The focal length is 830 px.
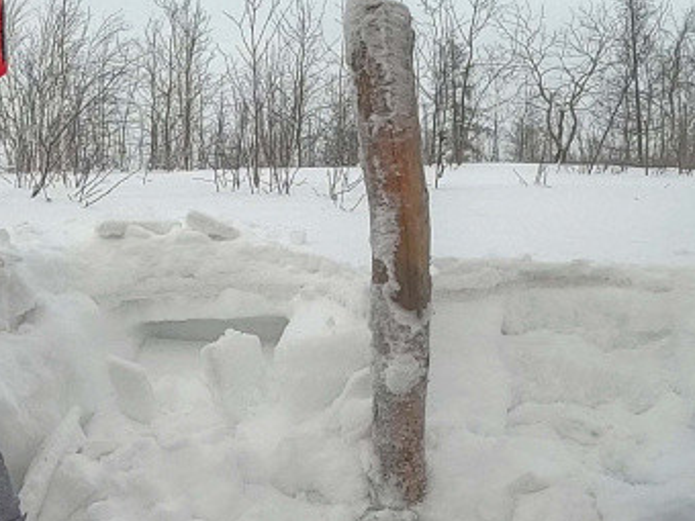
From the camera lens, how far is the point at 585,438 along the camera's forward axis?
6.56 ft

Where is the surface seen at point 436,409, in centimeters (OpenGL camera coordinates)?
(21, -35, -195)

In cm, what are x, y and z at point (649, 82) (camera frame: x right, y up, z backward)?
(657, 388, -1809)

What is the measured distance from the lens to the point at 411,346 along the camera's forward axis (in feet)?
5.54

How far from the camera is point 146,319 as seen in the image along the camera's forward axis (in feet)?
8.44

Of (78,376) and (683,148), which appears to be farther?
(683,148)

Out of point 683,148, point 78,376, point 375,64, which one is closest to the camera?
point 375,64

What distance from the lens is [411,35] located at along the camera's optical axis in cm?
162

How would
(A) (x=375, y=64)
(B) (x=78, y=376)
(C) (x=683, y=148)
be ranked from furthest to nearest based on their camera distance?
(C) (x=683, y=148) → (B) (x=78, y=376) → (A) (x=375, y=64)

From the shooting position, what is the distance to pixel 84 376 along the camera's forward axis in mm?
2196

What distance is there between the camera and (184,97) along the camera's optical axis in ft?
49.1

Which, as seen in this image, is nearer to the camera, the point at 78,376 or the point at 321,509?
the point at 321,509

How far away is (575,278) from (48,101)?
26.2ft

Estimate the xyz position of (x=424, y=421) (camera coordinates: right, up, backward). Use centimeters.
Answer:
(16, -34, -172)

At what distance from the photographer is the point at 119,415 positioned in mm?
2062

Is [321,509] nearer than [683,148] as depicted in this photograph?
Yes

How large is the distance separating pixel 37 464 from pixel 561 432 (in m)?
1.21

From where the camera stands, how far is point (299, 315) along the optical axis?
2.42 metres

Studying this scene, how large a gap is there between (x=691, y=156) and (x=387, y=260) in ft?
60.8

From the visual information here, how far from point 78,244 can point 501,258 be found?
54.5 inches

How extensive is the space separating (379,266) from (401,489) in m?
0.46

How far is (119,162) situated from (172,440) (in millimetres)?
12090

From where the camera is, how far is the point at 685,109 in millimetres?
19082
